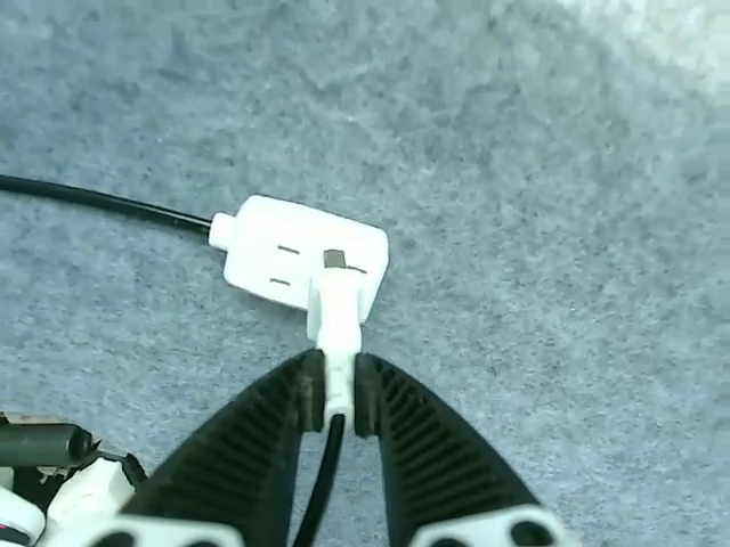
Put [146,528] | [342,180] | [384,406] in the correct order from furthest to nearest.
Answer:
[342,180] > [384,406] > [146,528]

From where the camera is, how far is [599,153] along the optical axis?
16.1 centimetres

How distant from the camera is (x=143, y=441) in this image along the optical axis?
0.215 meters

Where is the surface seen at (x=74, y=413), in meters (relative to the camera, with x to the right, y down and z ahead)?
(-0.124, 0.057, 0.212)

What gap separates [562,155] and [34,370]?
21.1cm

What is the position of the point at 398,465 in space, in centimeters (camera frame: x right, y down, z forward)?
(0.4, 3.5, 9.3)

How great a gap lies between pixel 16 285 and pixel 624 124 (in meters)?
0.211

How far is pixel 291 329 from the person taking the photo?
194 millimetres

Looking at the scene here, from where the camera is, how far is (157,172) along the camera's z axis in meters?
0.164

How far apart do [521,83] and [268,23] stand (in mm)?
74

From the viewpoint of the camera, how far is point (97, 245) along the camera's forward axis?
17.6 centimetres

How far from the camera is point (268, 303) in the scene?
0.616ft

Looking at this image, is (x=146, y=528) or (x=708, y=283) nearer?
(x=146, y=528)

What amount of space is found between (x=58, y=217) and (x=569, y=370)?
0.634 feet

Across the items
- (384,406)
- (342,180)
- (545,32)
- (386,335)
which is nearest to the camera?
(384,406)

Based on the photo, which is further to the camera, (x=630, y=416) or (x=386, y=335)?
(x=630, y=416)

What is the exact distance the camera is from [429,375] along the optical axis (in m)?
0.205

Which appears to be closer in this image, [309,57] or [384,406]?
[384,406]

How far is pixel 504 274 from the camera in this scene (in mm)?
183

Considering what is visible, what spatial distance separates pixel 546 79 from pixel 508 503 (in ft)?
0.392

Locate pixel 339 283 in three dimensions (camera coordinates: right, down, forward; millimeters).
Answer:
(-10, 2, 138)

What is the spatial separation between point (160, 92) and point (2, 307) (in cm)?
10.5

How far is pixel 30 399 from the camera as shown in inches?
8.25
